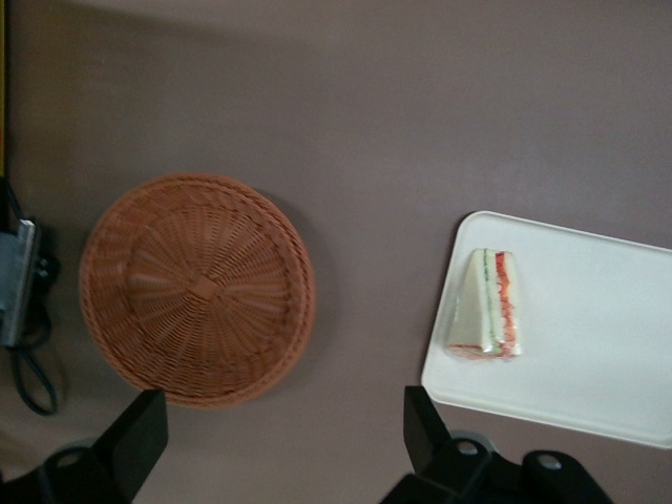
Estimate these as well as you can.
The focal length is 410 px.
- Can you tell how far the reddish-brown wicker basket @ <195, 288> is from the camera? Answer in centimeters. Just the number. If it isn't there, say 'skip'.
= 54.0
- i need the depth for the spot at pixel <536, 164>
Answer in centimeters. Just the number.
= 52.1
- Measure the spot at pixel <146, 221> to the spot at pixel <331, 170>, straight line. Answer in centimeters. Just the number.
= 24.5
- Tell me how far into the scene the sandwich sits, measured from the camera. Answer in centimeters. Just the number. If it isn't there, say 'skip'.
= 52.0
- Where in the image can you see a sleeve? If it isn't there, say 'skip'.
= skip
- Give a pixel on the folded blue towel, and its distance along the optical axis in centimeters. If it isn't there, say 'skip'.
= skip
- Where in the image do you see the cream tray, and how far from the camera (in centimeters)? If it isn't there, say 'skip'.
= <597, 337>, 54.5 centimeters
